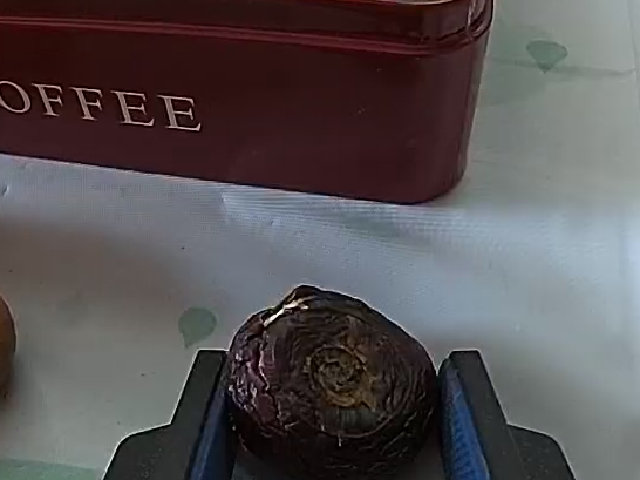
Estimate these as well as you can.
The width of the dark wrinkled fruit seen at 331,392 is 3 centimetres.
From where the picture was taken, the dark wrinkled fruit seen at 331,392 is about 11 centimetres away.
